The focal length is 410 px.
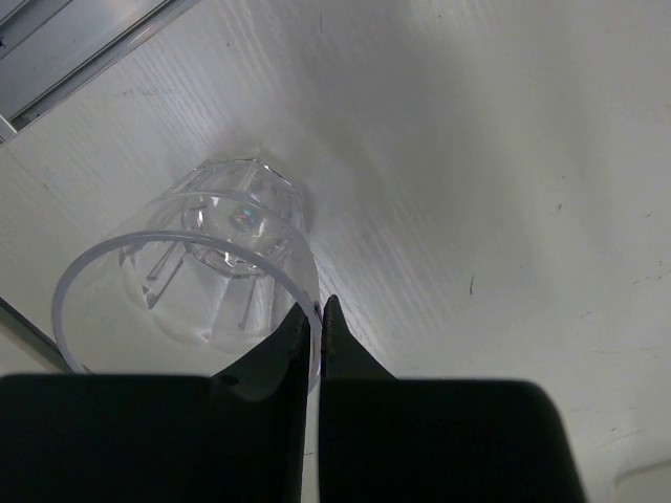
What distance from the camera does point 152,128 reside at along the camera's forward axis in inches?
7.15

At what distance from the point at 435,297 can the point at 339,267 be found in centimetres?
5.5

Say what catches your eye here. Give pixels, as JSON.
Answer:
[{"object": "small clear plastic cup", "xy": [199, 267]}]

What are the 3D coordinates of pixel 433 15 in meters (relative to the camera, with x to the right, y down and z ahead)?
(0.037, -0.091, 0.154)

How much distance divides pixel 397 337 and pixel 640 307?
131 mm

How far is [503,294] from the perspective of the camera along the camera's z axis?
0.721ft

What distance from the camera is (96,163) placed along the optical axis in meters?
0.19

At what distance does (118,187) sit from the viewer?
0.20 m

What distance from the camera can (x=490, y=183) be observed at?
188 millimetres

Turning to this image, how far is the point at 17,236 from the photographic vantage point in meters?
0.21

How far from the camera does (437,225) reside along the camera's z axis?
200 mm

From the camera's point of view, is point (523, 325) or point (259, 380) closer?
point (259, 380)

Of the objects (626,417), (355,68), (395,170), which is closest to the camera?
(355,68)

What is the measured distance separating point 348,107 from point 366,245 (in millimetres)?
68

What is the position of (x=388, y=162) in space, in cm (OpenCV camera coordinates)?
(2.4, -4.1, 18.5)

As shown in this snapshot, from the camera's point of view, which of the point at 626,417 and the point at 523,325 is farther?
the point at 626,417

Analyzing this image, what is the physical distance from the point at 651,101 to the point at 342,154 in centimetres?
12.8

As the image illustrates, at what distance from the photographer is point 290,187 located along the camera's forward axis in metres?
0.19
